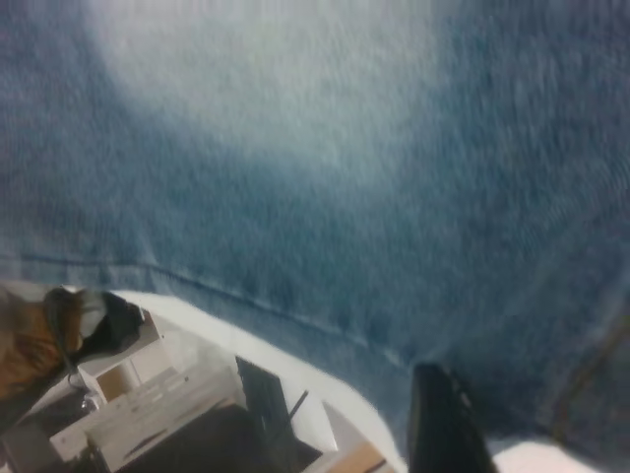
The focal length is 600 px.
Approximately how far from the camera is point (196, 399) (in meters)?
1.422

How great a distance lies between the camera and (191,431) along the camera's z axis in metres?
1.336
